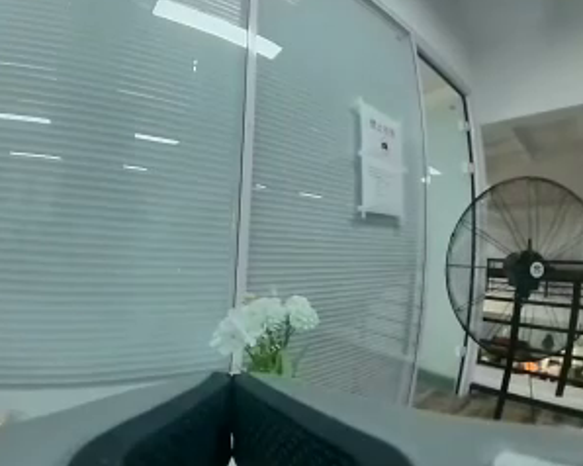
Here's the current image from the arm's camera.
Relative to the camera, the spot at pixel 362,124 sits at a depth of 120 cm.
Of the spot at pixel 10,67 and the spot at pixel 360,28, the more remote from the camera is the spot at pixel 360,28.
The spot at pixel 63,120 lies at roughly 51 cm from the camera.
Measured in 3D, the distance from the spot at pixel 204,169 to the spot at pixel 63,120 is 37 cm.
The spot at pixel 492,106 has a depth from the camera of 222 cm.
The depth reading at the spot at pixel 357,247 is 116 cm.
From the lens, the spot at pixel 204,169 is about 75 cm away.
